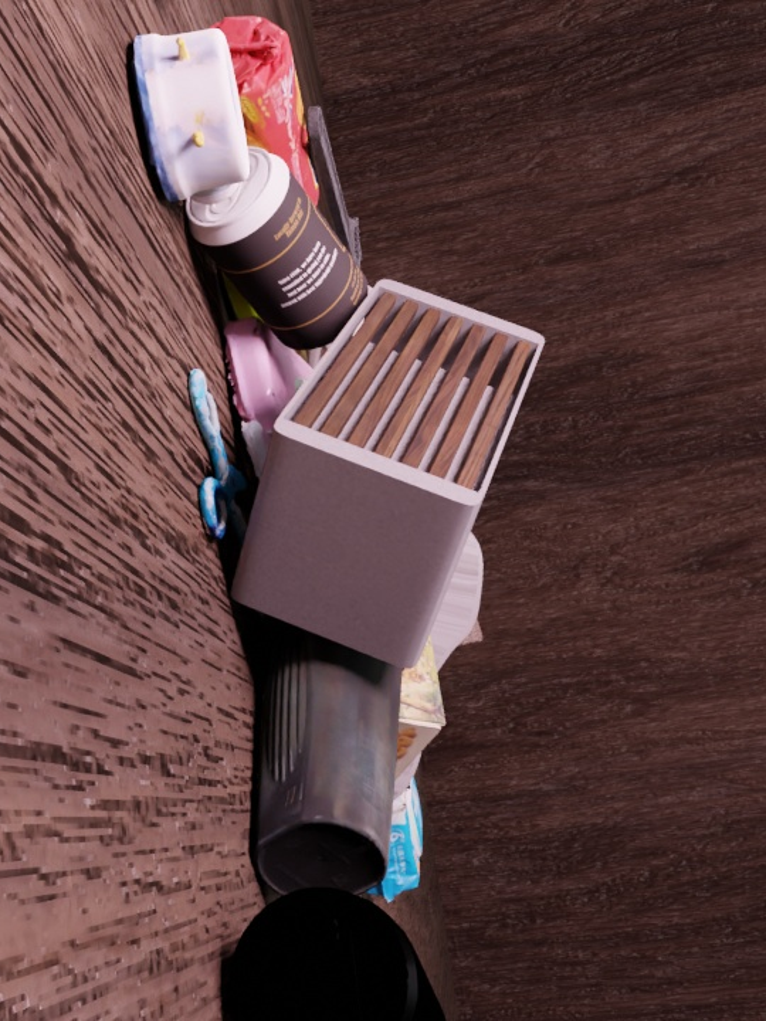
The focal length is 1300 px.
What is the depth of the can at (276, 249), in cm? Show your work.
Opposite edges: (203, 191), (329, 343)
True span across the line of sight ≈ 12.5 cm
Apparent span = sqrt((329 - 203)^2 + (343 - 191)^2) = 197 px
Distance = focal length * true span / apparent span = 1300 * 12.5 / 197 = 82.5 cm
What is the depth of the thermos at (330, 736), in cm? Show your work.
Opposite edges: (282, 622), (288, 894)
True span across the line of sight ≈ 15.9 cm
Apparent span = sqrt((288 - 282)^2 + (894 - 622)^2) = 272 px
Distance = focal length * true span / apparent span = 1300 * 15.9 / 272 = 76.0 cm
